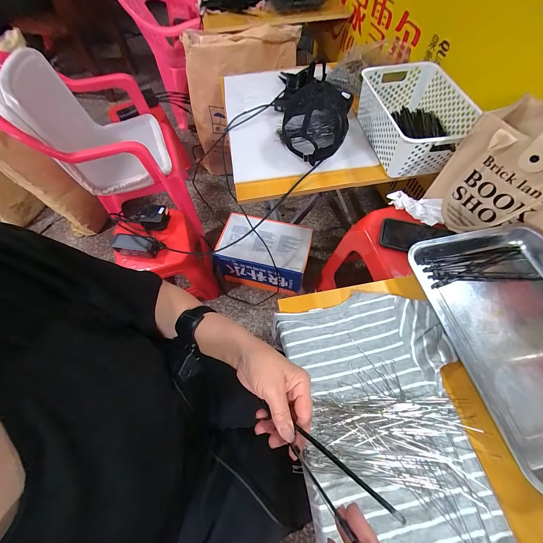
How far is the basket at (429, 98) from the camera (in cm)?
62.1
